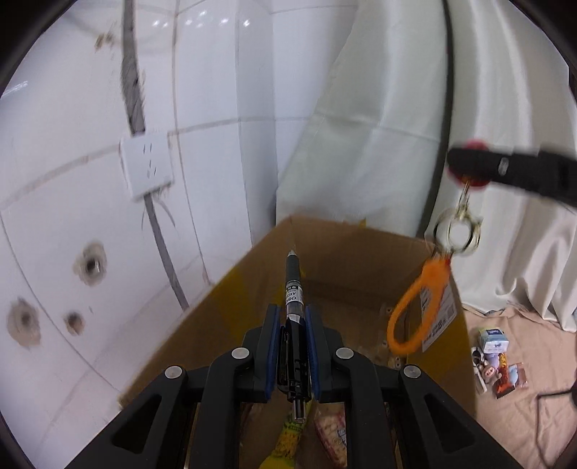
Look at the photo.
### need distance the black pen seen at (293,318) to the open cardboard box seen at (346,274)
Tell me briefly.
Somewhere around 25.8 cm.

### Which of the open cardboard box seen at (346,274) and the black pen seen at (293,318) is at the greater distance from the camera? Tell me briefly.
Farther: the open cardboard box

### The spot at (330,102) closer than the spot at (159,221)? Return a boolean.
true

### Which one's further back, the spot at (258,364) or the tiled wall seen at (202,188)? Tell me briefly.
Probably the tiled wall seen at (202,188).

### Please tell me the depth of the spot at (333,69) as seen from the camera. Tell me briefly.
Its depth is about 20.8 cm.

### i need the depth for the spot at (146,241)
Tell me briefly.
27.7 cm from the camera.

